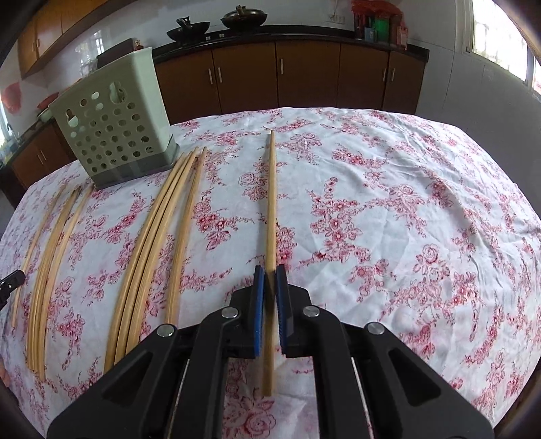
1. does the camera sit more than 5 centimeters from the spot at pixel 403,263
Yep.
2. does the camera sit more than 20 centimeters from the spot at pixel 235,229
Nope.
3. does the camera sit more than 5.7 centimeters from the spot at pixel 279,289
Yep.
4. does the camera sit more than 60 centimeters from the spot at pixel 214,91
Yep.
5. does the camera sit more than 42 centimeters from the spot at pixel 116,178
Nope.
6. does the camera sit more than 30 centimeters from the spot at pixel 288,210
Nope.
